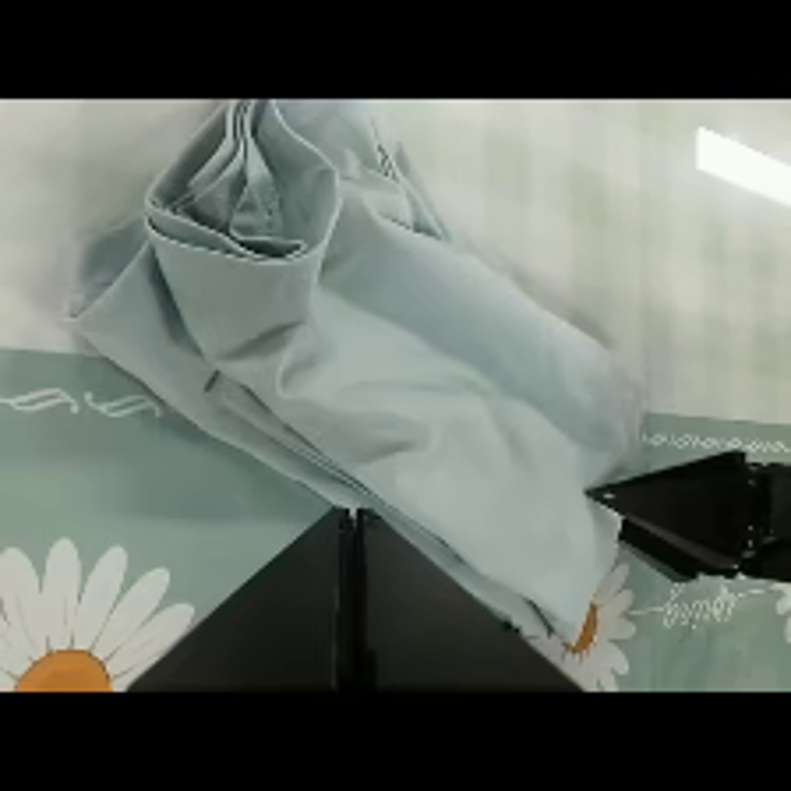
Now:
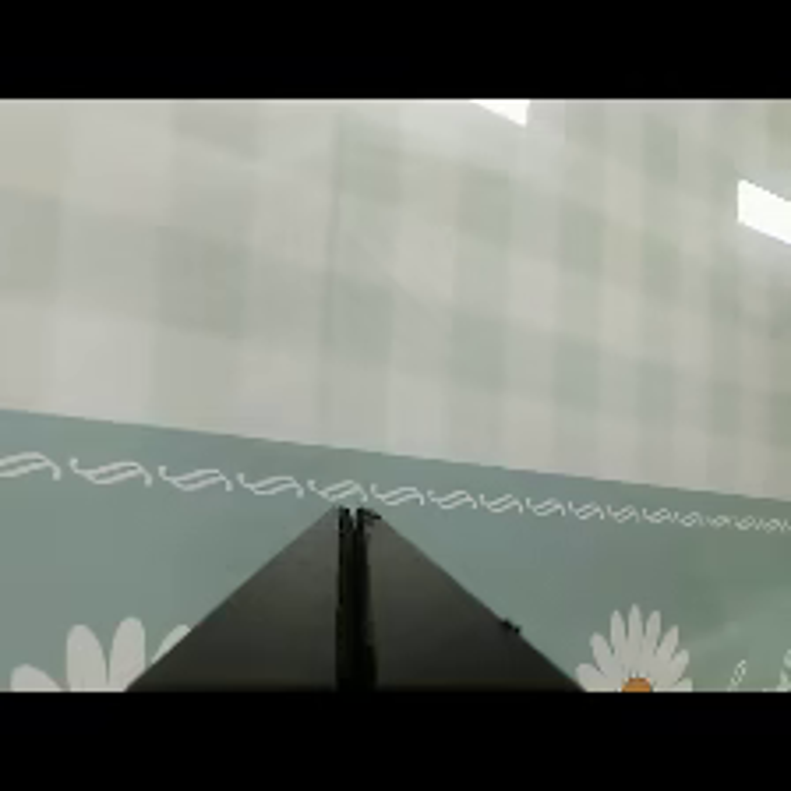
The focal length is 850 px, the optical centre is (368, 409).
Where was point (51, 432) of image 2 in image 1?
out of view
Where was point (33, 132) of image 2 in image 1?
out of view
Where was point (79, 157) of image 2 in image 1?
out of view
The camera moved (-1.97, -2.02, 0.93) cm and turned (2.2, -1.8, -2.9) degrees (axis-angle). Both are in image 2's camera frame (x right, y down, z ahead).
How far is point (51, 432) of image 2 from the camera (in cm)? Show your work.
Same point in image 1: out of view, so can't triangulate
Estimated depth ≈ 30.1 cm
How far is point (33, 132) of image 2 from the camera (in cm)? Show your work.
Same point in image 1: out of view, so can't triangulate
Estimated depth ≈ 30.5 cm
